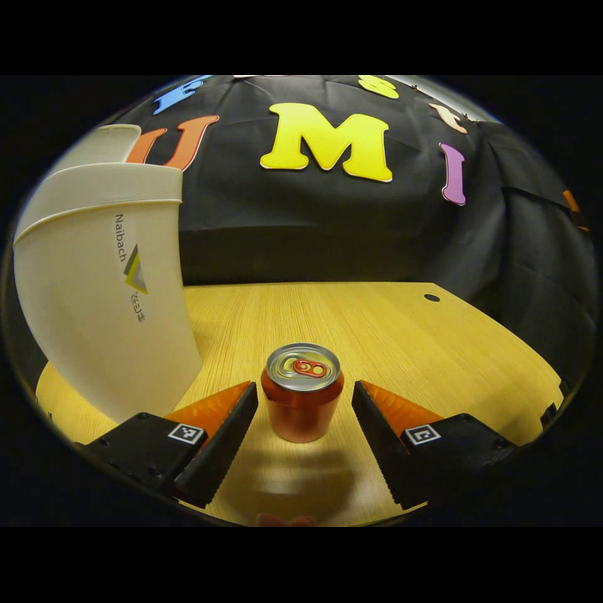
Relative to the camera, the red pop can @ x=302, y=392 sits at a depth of 114 mm.
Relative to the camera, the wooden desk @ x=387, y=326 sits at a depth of 362 mm.
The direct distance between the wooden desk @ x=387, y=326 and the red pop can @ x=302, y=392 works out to 299 mm.
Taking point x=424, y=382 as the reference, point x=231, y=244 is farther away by 227 mm.
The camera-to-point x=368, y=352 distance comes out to 291 mm.
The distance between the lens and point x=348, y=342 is 316 mm.
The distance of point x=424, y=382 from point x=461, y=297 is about 634 mm.
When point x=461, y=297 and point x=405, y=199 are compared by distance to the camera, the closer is point x=405, y=199.
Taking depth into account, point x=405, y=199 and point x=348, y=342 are 457 mm apart.
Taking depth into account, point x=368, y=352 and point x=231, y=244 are 401 mm apart.
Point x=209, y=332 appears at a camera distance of 334 mm.
